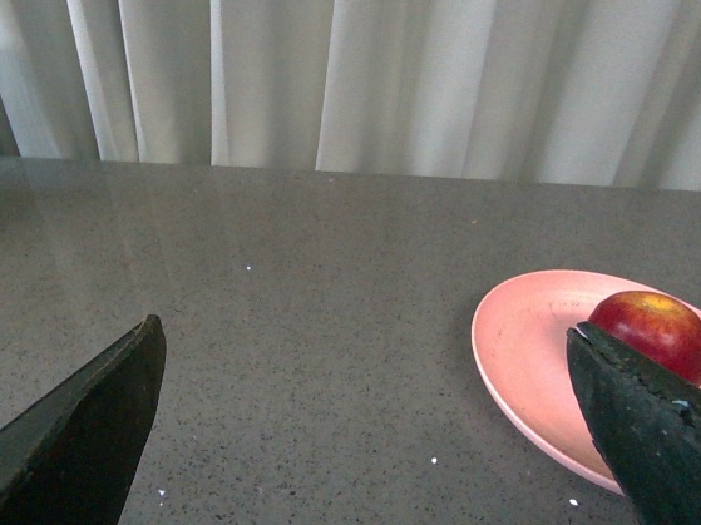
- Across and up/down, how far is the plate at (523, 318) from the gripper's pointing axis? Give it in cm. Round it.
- 18 centimeters to the right, 23 centimeters down.
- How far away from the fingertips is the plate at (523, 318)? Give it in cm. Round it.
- 40 centimeters.
